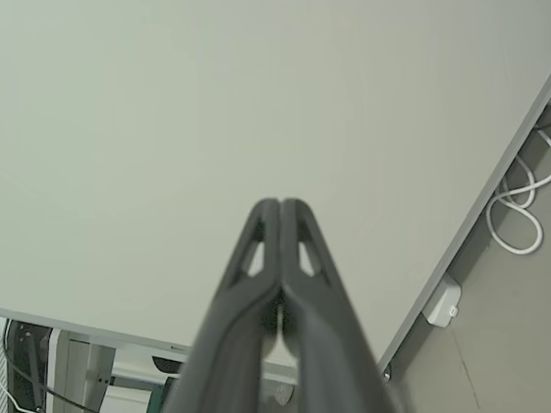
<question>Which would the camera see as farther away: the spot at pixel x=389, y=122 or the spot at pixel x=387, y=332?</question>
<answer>the spot at pixel x=387, y=332</answer>
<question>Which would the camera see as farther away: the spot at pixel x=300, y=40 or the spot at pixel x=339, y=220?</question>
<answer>the spot at pixel x=339, y=220</answer>
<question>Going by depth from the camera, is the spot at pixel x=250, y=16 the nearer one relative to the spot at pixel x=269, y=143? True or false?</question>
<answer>true</answer>
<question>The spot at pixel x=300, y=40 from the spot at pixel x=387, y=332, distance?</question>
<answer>roughly 60.8 centimetres</answer>
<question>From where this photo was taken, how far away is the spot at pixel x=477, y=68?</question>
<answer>roughly 67.7 centimetres</answer>
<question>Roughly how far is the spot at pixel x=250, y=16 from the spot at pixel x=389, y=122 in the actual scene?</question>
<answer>roughly 25.7 centimetres</answer>
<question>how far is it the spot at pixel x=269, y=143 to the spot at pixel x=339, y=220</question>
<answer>roughly 18.6 centimetres</answer>
